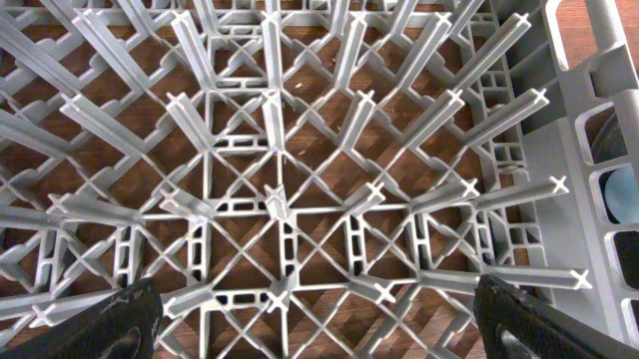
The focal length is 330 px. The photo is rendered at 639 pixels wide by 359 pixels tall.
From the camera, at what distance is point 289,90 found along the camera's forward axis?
0.274 metres

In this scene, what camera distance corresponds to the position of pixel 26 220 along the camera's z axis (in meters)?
0.205

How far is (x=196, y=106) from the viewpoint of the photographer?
0.853 ft

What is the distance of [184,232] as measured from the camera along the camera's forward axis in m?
0.239

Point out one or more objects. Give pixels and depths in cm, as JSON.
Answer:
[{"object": "grey dishwasher rack", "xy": [274, 199], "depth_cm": 17.2}]

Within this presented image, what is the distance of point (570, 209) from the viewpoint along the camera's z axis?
228mm

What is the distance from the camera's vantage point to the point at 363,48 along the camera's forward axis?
278mm

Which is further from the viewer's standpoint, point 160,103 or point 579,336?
point 160,103

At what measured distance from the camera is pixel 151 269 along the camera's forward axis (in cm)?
22.3

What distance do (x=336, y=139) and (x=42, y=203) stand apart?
22.4cm

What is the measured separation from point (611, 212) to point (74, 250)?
420 millimetres

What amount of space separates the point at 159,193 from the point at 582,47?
410 millimetres

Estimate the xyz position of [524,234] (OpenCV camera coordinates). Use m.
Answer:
(0.161, 0.043, 0.253)

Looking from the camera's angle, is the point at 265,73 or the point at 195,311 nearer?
the point at 195,311

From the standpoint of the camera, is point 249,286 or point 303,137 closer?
point 249,286

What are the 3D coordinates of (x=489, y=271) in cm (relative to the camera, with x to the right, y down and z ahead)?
(12.5, 6.8, 23.8)

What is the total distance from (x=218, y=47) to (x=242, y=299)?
0.205 meters

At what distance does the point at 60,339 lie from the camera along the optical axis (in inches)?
2.41
